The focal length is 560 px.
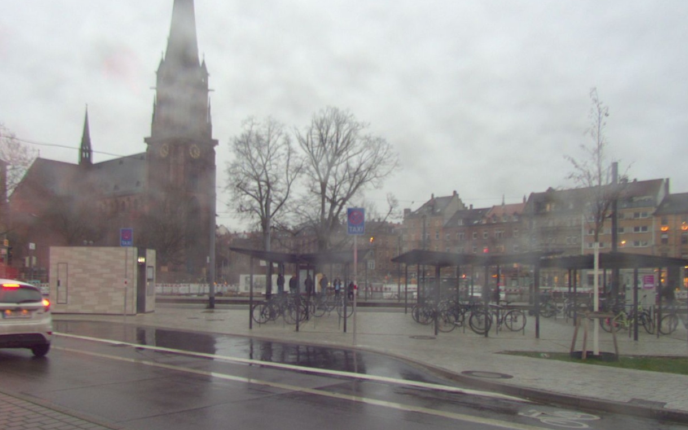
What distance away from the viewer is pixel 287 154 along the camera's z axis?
67.8 m

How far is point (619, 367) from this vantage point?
11.3m

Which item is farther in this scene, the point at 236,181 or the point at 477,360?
the point at 236,181

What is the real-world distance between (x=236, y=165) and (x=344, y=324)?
162 feet

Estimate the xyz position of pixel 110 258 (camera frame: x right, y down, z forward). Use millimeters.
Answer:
(-9678, 1707, 22355)

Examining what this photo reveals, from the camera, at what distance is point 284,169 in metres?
68.7

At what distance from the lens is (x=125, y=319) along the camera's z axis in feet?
72.4

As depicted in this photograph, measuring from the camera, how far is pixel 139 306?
2355 centimetres

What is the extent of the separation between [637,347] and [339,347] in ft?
27.5

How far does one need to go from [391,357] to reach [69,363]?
16308 mm

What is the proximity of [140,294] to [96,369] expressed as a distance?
357 centimetres

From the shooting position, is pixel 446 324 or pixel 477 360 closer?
pixel 477 360

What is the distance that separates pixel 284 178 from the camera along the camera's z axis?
68982mm

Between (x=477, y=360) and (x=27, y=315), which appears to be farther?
(x=477, y=360)

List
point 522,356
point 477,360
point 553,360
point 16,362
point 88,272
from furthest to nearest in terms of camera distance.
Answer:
point 88,272 → point 522,356 → point 553,360 → point 477,360 → point 16,362

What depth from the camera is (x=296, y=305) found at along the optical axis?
20761 mm

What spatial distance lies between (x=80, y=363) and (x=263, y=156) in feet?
149

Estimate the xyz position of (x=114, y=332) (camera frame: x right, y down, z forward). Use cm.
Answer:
(-947, 466, 2207)

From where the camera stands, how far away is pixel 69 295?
22176 mm

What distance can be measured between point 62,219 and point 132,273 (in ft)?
189

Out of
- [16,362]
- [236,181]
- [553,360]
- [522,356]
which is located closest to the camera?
[16,362]

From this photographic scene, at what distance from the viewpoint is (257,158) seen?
65.3 metres

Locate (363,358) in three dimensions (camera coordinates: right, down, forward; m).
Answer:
(0.37, 2.79, 11.20)
